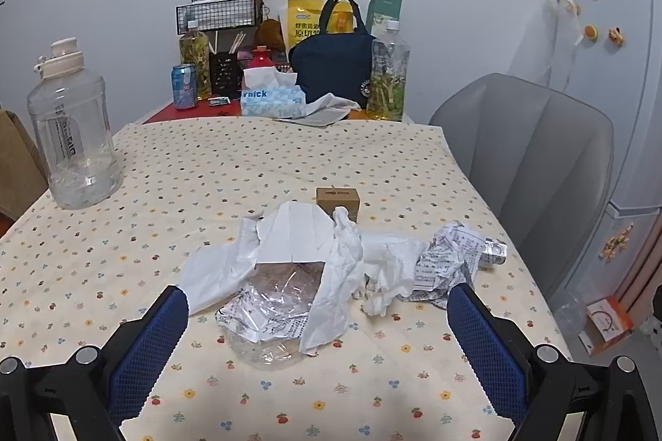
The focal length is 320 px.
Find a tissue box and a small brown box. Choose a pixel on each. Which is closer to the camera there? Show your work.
Tissue box: at (282, 103), depth ≈ 64.9 cm
Small brown box: at (328, 198), depth ≈ 34.5 cm
Depths: 34.5 < 64.9
Closer: small brown box
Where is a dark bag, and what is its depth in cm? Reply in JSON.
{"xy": [331, 63], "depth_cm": 72.1}
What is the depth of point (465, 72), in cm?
104.5
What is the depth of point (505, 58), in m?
1.003
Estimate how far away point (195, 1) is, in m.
0.862
